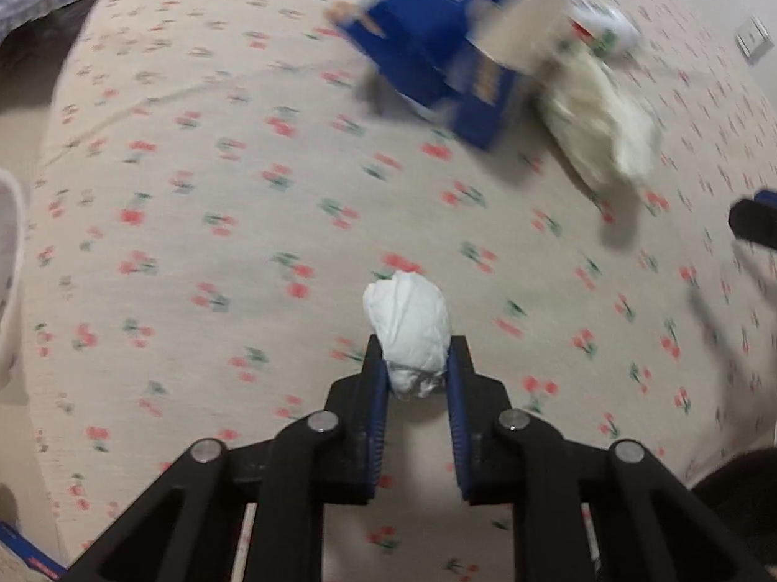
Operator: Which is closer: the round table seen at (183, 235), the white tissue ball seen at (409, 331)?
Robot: white tissue ball
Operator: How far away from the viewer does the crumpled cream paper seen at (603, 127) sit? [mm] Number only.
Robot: 153
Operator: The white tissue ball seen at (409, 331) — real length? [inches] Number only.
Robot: 1.4
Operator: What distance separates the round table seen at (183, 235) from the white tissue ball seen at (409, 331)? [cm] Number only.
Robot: 11.2
